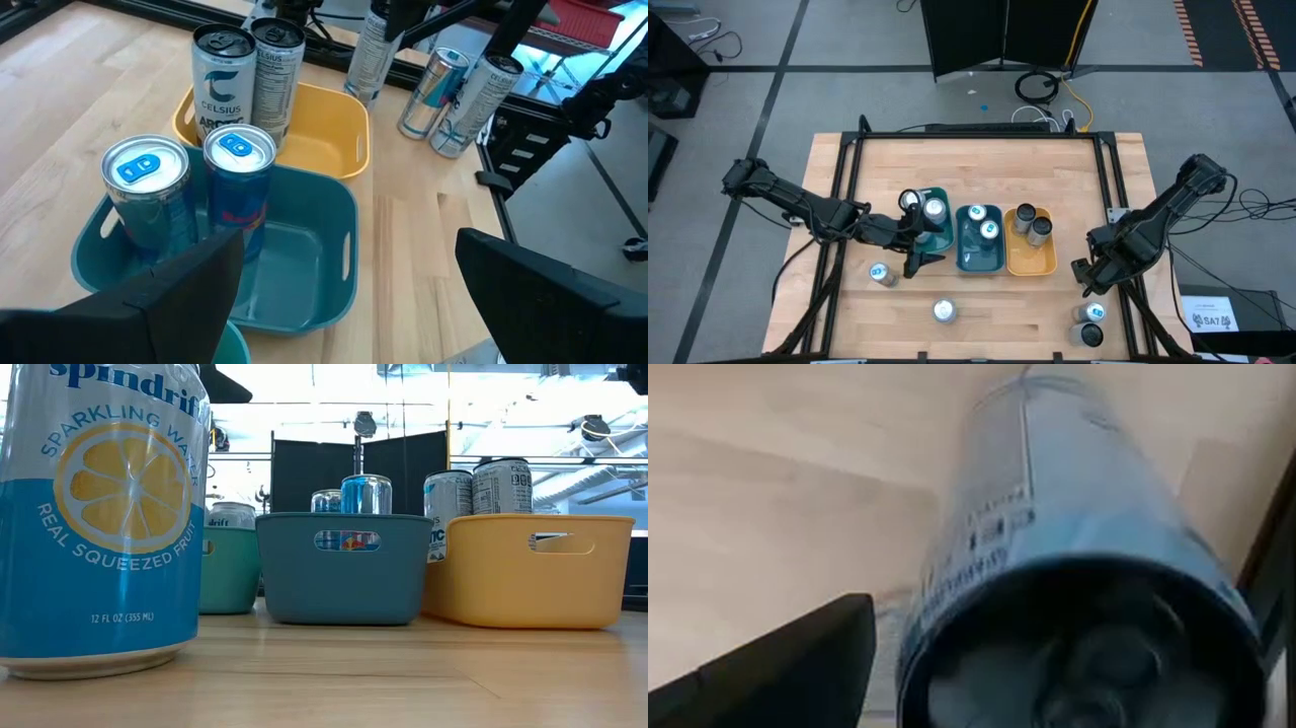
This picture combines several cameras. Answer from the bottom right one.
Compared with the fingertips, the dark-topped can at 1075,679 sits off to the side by 3 millimeters to the left.
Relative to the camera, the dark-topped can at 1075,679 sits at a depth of 104 millimeters.
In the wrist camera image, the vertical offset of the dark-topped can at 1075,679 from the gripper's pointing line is 8 millimeters down.
